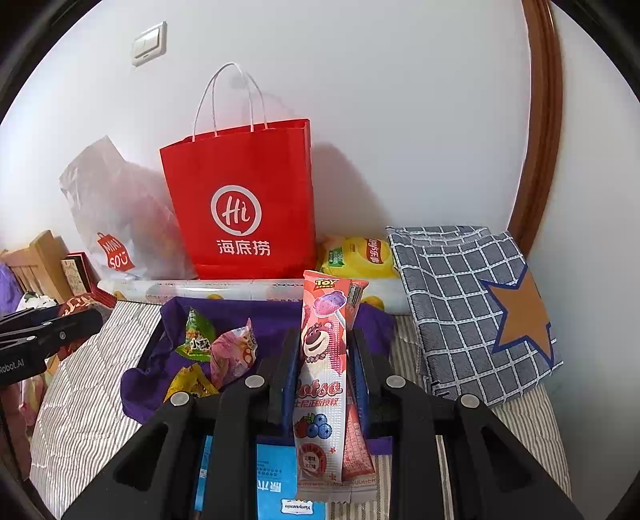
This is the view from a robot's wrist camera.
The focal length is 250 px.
pixel x=489, y=163 observed depth:
38.1 cm.
depth reading for pixel x=251, y=183:
31.1 cm.
pixel x=341, y=231 distance from viewpoint:
48.8 cm.
pixel x=169, y=107 range from camera:
32.2 cm.
pixel x=291, y=75 depth (from camera):
30.9 cm.
